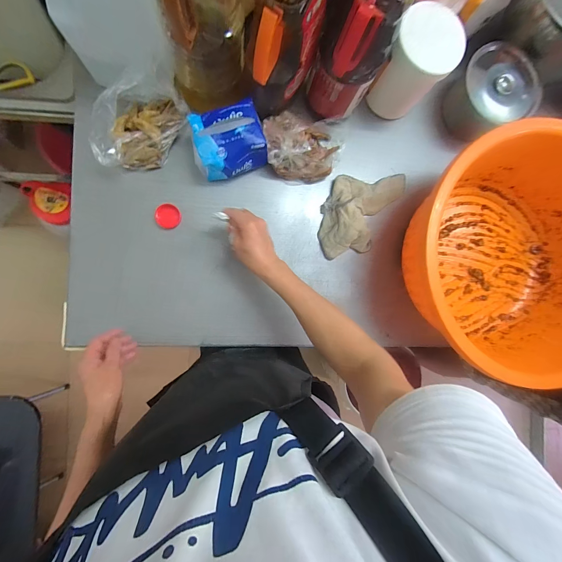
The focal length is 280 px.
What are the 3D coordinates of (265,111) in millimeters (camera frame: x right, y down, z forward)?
(-27, -307, 504)

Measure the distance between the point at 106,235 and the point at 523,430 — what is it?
2.16m

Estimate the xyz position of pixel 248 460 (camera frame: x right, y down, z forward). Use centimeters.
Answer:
(-2.2, 12.1, 18.9)

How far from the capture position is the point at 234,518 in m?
0.16

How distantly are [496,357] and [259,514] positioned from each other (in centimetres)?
56.4

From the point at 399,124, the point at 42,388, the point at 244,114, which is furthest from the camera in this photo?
the point at 42,388

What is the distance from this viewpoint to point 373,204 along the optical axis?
56.3 centimetres

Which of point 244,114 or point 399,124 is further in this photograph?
point 399,124

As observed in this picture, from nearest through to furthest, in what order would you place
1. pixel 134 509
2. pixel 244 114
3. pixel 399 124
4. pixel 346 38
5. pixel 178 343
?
pixel 134 509 → pixel 346 38 → pixel 244 114 → pixel 178 343 → pixel 399 124

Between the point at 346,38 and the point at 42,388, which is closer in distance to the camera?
the point at 346,38

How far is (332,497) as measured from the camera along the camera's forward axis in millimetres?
159

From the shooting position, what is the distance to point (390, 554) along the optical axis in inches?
5.36

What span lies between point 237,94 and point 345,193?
0.880 feet

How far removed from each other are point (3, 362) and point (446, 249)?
1639mm

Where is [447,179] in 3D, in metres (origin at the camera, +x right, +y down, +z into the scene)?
(0.253, -0.153, 0.423)

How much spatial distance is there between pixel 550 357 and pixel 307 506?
23.14 inches

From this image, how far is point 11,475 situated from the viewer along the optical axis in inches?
28.56

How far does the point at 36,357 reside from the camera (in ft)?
3.96

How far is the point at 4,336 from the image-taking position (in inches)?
45.08

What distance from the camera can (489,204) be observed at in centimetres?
61.0

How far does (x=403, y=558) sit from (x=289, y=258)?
45.3cm

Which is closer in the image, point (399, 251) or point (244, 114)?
point (244, 114)

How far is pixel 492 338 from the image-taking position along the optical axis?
584mm
